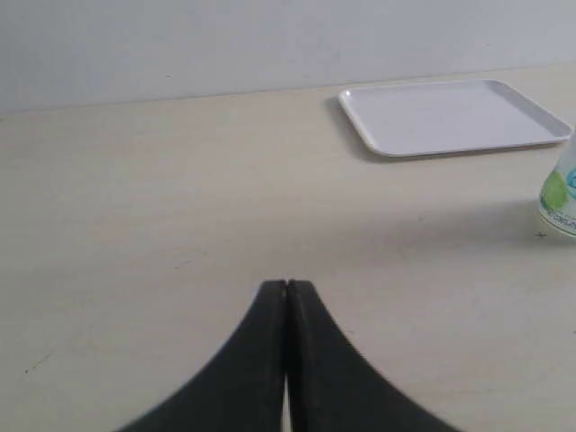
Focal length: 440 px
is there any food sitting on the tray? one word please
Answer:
no
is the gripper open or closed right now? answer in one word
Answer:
closed
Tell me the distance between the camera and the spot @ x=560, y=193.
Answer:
383mm.
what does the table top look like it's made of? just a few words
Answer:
light-colored wood
